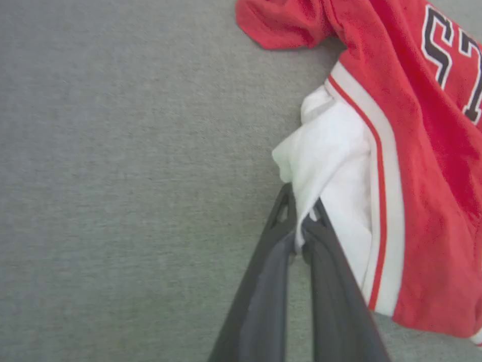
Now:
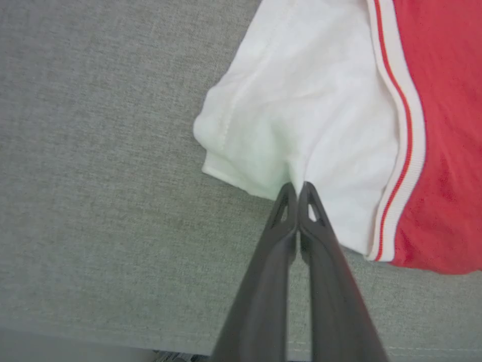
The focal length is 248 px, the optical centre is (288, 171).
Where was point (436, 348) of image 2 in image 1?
out of view
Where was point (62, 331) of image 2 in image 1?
out of view
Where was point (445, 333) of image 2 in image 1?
out of view
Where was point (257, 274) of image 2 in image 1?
on the gripper
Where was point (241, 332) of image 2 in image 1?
on the gripper
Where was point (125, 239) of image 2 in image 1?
out of view
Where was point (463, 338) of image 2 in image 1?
out of view
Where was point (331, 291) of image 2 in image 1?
on the gripper
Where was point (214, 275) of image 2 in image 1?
out of view
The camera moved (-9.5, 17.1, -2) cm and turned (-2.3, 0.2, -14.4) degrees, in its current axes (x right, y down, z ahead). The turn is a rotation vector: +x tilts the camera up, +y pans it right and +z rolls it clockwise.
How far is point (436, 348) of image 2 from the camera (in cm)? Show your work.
Match in image 1: out of view, so can't triangulate
Depth ≈ 15.0 cm
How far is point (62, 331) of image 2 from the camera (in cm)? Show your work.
Match in image 1: out of view, so can't triangulate
Depth ≈ 11.4 cm
